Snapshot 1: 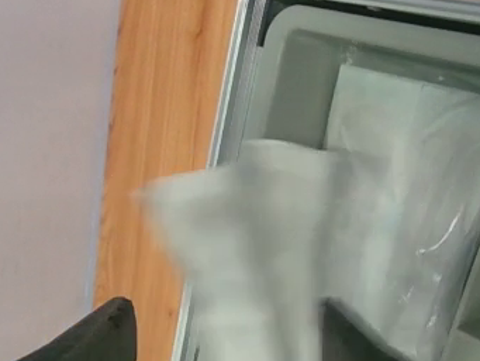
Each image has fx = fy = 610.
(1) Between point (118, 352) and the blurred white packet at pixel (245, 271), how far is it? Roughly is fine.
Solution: About 3in.
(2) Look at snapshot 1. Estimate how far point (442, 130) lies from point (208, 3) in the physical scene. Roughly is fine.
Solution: About 9in.
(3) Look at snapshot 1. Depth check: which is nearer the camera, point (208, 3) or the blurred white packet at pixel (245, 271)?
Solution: The blurred white packet at pixel (245, 271).
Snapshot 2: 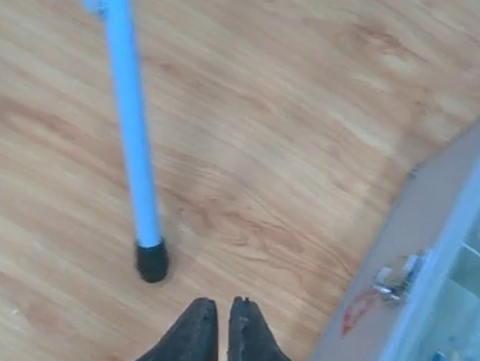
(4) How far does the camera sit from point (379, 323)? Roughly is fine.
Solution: About 11in.
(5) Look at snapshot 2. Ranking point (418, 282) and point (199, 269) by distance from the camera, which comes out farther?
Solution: Point (199, 269).
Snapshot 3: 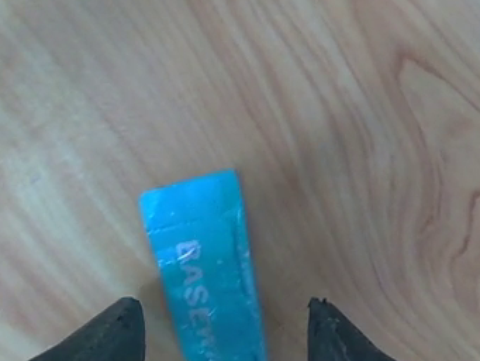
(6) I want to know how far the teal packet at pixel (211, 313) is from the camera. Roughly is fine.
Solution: About 6in.
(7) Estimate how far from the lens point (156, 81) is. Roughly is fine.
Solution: About 6in.
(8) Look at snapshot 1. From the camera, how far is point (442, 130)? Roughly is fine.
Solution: About 7in.
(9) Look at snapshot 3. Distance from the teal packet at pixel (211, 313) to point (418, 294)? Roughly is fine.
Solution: About 2in.
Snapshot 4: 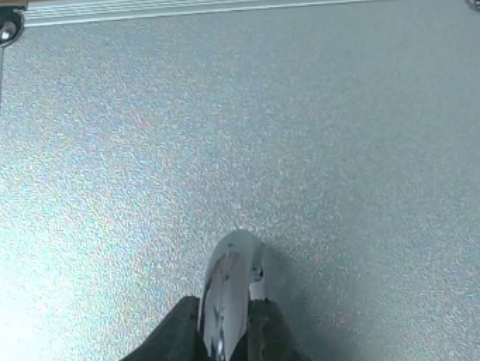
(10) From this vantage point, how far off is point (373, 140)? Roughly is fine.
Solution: About 6in.
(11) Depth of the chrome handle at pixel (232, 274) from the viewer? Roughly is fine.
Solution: About 5in.
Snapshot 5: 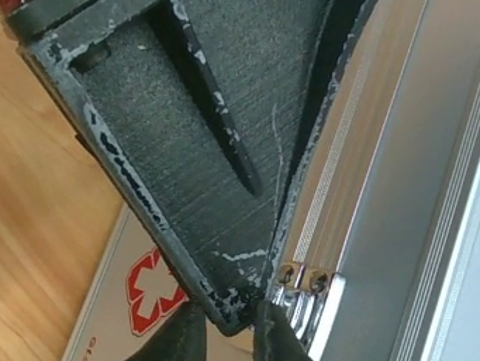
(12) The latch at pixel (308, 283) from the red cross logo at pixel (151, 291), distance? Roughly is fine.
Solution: About 3in.
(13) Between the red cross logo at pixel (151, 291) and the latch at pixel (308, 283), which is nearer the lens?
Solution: The latch.
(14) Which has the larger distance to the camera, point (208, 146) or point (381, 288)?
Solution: Point (381, 288).
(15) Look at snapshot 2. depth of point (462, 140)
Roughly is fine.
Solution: About 14in.
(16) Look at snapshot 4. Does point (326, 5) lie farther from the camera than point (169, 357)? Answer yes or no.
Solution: Yes.
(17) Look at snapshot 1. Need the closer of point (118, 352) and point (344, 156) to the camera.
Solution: Point (118, 352).
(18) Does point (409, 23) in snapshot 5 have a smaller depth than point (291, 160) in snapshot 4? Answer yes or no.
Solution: No.
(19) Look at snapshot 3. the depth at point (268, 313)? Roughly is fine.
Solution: About 6in.
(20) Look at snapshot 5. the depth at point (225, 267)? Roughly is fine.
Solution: About 5in.
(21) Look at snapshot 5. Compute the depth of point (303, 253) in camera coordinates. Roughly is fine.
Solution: About 7in.
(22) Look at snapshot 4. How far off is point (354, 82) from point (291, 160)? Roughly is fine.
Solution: About 1in.
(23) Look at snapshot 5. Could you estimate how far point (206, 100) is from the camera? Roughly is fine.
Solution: About 5in.
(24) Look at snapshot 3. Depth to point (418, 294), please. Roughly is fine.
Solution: About 6in.
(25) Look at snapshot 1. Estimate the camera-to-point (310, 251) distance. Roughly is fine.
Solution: About 8in.
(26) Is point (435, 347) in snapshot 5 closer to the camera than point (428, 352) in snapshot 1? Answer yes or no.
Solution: Yes.
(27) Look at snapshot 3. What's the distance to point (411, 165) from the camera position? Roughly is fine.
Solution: About 6in.
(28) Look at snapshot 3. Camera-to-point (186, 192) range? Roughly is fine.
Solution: About 6in.
